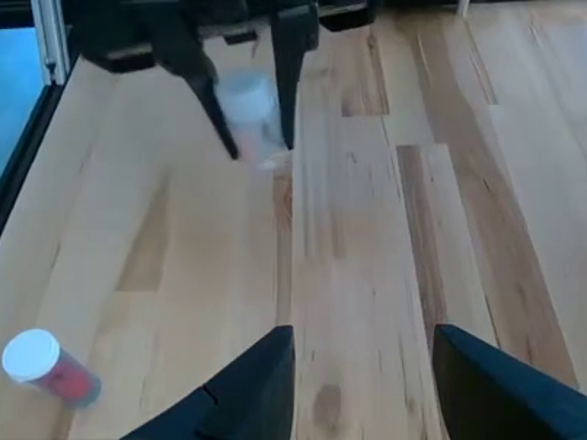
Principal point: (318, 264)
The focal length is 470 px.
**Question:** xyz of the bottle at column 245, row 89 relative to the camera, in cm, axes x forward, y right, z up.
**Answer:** (28.5, -5.0, 10.6)

